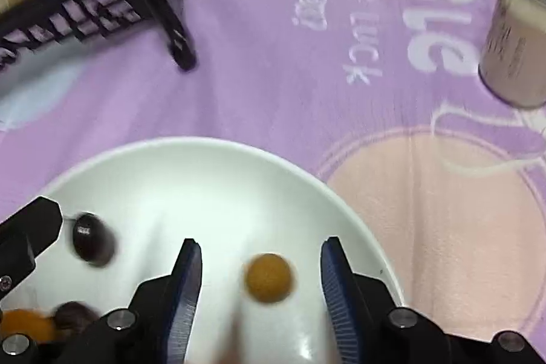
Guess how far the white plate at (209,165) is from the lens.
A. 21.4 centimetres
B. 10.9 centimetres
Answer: A
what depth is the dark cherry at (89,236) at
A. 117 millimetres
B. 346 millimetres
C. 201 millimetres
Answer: C
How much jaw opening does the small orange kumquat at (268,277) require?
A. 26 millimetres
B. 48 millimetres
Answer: A
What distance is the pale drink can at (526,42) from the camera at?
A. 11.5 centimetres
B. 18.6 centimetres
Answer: B
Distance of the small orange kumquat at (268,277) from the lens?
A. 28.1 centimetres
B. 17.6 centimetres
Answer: B
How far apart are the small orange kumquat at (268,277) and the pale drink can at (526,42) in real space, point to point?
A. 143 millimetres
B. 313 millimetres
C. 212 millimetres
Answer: C
